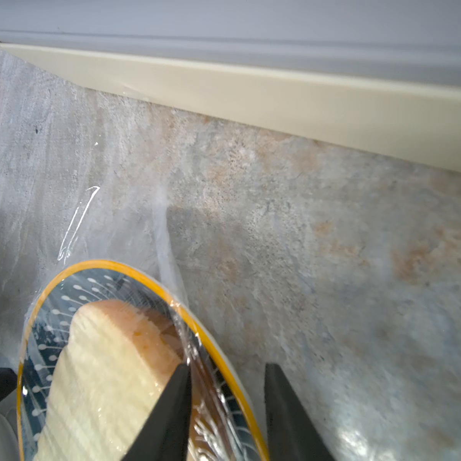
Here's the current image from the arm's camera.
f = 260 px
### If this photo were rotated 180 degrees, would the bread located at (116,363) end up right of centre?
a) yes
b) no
a)

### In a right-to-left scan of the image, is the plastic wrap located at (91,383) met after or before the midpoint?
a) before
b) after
b)

